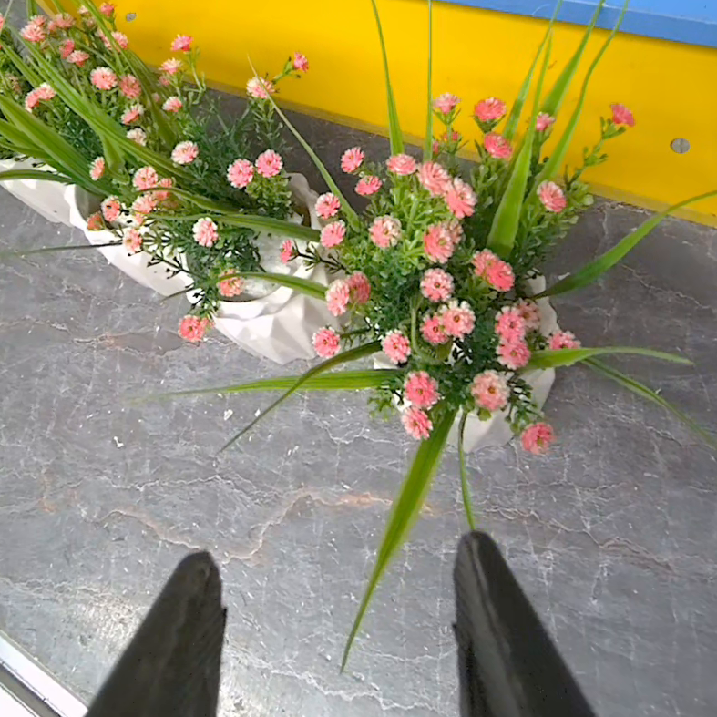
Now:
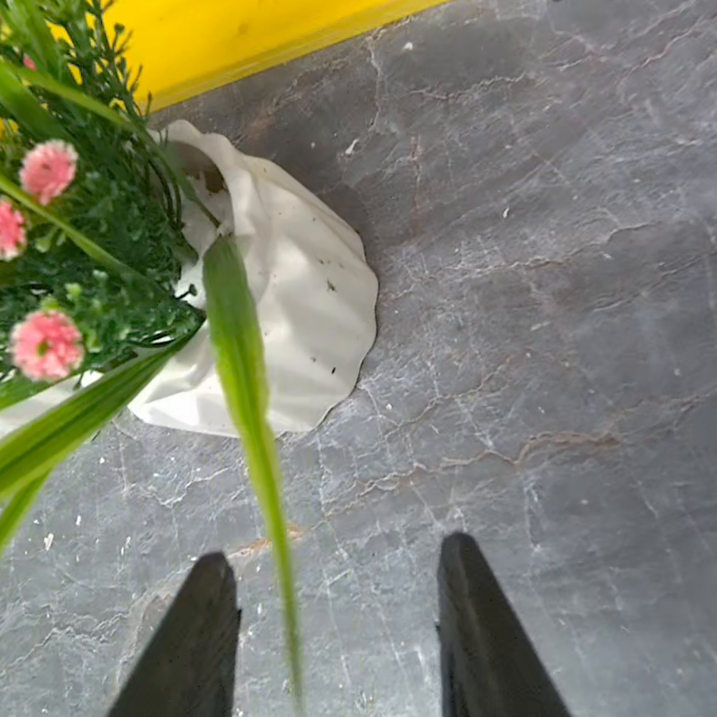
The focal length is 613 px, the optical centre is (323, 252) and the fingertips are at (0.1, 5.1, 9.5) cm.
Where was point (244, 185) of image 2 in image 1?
[544, 308]
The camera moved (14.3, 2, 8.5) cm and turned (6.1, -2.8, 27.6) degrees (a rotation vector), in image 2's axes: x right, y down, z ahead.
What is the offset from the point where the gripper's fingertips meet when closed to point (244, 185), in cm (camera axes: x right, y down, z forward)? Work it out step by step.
In image 1: (544, 308)
Lens distortion: small
Corrected for the turn = (544, 308) rotated by (-6.1, 2.8, -27.6) degrees = (595, 254)
Shift in x = 595 − 244 = 351 px
Pixels from centre = 595 − 323 = 272 px
Depth = (focal length × move right − pixels from centre × move ahead) ÷ shift = (613 × 14.3 − 272 × 8.5) ÷ 351 = (8765.9 − 2312) ÷ 351 = 6453.9 ÷ 351 = 18.4 cm
Right of the camera ≈ -2.4 cm
Down from the camera ≈ -1.8 cm
Offset = (right, down, depth) − fingertips = (-2.4, -1.8, 18.4) − (0.1, 5.1, 9.5) = (-2.5, -6.9, 8.9) cm
Would the fingertips close on that exact spot? no
